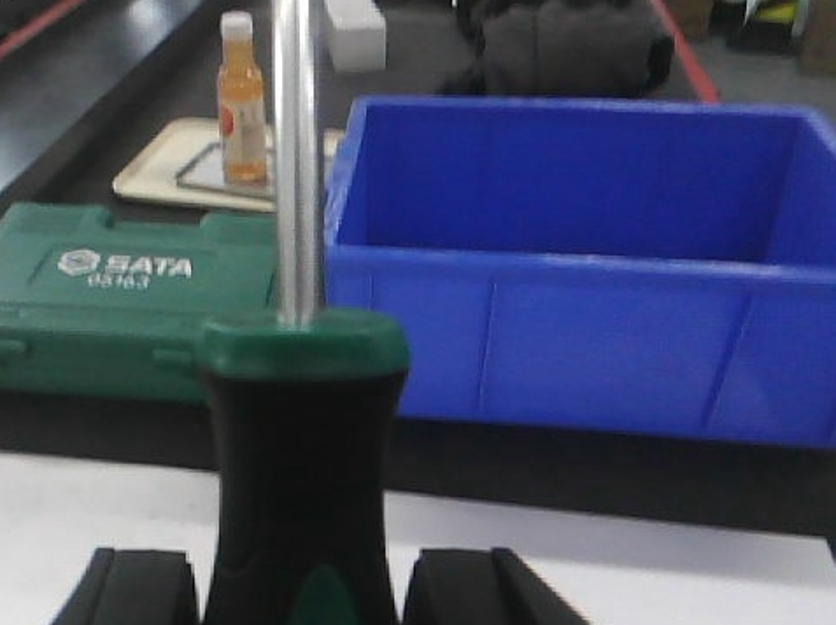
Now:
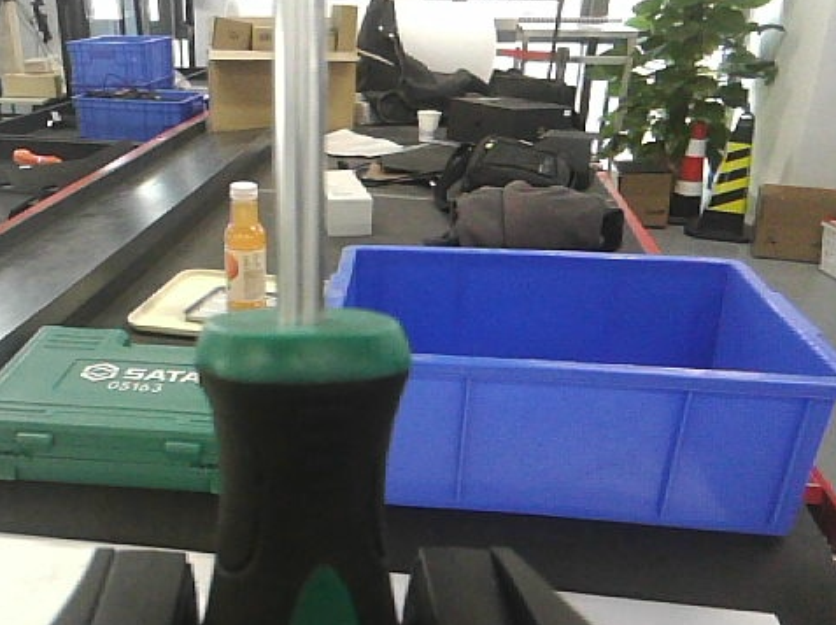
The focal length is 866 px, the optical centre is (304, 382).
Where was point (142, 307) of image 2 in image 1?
[128, 170]
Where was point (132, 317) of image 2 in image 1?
[117, 183]
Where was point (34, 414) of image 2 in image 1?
[6, 316]
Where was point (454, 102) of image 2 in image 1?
out of view
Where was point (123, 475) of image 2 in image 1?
[109, 385]
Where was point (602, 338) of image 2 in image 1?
[646, 208]
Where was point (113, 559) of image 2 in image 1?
on the gripper
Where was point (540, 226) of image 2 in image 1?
[578, 62]
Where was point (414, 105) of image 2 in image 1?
out of view
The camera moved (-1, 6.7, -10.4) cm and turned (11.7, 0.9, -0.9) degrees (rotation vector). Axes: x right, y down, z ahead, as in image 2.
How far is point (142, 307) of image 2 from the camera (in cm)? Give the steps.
Same point in image 1: (128, 170)
Lens distortion: small
With the camera's turn undone = (128, 170) rotated by (-11.7, -0.9, 0.9) degrees = (121, 348)
Shift in y = 348 − 307 = 41 px
Pixels from centre = 348 − 382 = -34 px
Depth = (focal length × move down − pixels from centre × move ahead) ÷ shift = (866 × 6.7 − (-34) × (-10.4)) ÷ 41 = (5802.2 − 353.6) ÷ 41 = 5448.6 ÷ 41 = 132.9 cm
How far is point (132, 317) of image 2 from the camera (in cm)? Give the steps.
Same point in image 1: (117, 183)
Lens distortion: small
With the camera's turn undone = (117, 183) rotated by (-11.7, -0.9, 0.9) degrees = (109, 360)
Shift in y = 360 − 317 = 43 px
Pixels from centre = 360 − 382 = -22 px
Depth = (focal length × move down − pixels from centre × move ahead) ÷ shift = (866 × 6.7 − (-22) × (-10.4)) ÷ 43 = (5802.2 − 228.8) ÷ 43 = 5573.4 ÷ 43 = 129.6 cm
